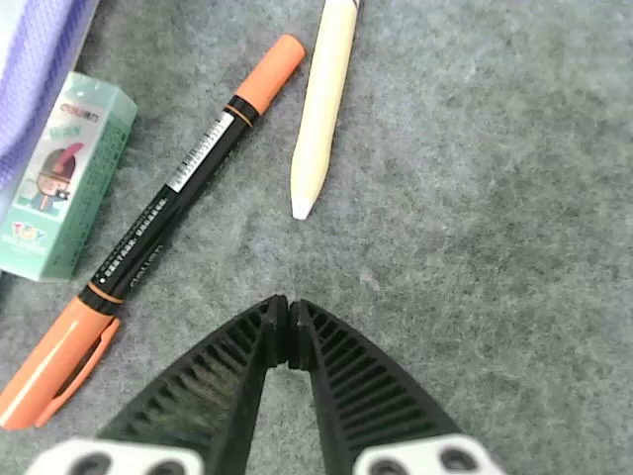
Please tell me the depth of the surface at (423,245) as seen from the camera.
About 5.8in.

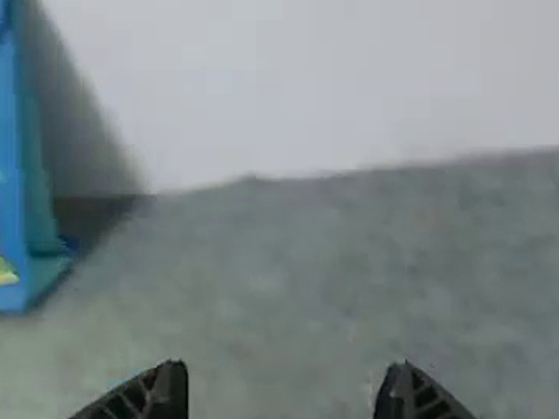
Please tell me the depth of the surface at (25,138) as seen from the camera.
About 20.1in.

